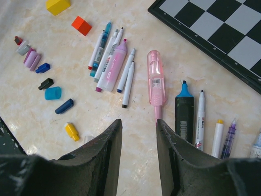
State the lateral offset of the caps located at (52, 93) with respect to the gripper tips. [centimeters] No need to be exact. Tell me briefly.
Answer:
From here, 18 centimetres left.
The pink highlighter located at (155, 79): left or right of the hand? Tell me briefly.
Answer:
Right, as far as I can tell.
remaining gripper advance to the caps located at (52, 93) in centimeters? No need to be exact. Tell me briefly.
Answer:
16 centimetres in the pointing direction.
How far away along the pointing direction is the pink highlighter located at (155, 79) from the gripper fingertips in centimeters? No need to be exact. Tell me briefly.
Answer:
12 centimetres more.
